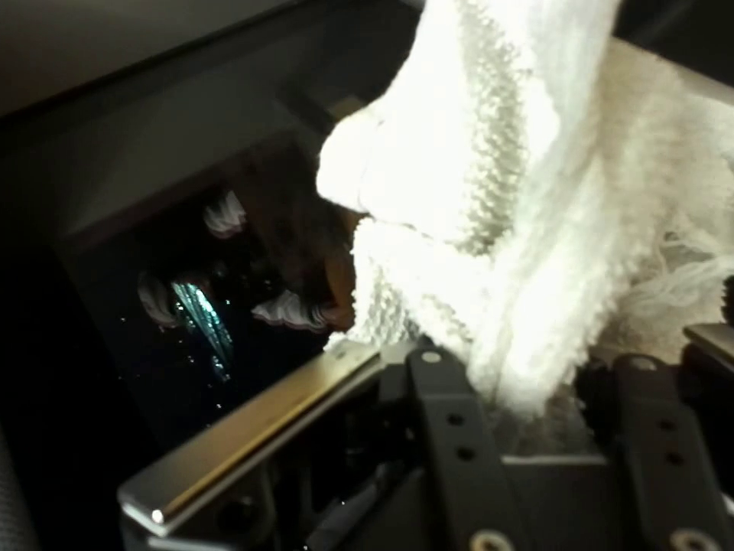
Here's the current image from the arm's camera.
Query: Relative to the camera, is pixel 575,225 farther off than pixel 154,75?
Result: no
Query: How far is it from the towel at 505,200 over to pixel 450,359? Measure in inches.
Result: about 1.5 inches
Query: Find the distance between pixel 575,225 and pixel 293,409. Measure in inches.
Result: about 2.7 inches
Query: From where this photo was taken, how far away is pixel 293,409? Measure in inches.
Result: about 4.1 inches
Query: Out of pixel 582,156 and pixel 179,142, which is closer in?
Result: pixel 582,156
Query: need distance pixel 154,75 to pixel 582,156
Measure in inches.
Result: about 24.6 inches
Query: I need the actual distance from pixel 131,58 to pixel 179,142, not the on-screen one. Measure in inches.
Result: about 4.5 inches
